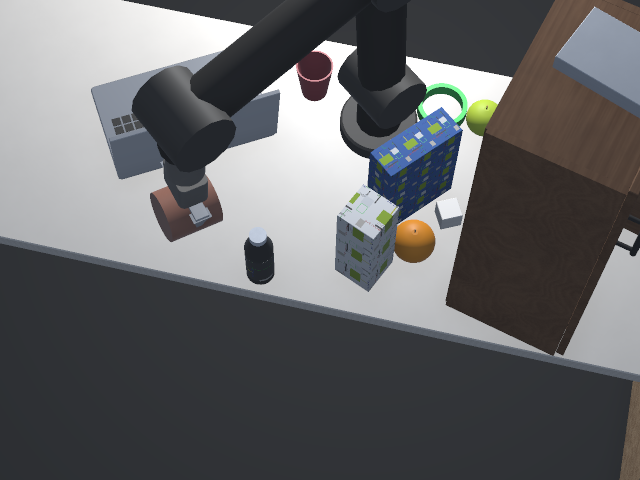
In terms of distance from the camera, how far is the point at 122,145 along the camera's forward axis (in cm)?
226.6

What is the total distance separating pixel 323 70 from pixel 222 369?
2.810 ft

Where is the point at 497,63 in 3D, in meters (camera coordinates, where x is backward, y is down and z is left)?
(-3.411, -0.454, -0.457)

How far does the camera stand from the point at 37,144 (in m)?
2.451

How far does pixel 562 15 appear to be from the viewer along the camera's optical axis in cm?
187.9

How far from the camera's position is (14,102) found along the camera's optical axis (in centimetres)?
249.1

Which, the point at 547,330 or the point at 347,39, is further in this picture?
the point at 347,39

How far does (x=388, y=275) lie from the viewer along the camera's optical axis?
2.339m

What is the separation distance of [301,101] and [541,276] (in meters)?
0.663

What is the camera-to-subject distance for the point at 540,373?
303.5 centimetres

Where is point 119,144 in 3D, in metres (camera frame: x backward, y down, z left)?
(-2.257, -0.163, 0.341)

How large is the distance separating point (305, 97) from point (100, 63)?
0.399 meters

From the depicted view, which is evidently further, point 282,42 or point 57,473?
point 57,473

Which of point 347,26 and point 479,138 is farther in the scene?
point 347,26

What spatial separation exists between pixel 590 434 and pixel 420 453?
385 millimetres

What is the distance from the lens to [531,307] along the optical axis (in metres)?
2.160

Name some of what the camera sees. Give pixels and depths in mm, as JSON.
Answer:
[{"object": "bottle", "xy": [259, 257], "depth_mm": 2234}, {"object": "block", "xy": [448, 213], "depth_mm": 2351}]

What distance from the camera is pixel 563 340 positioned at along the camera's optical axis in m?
2.221
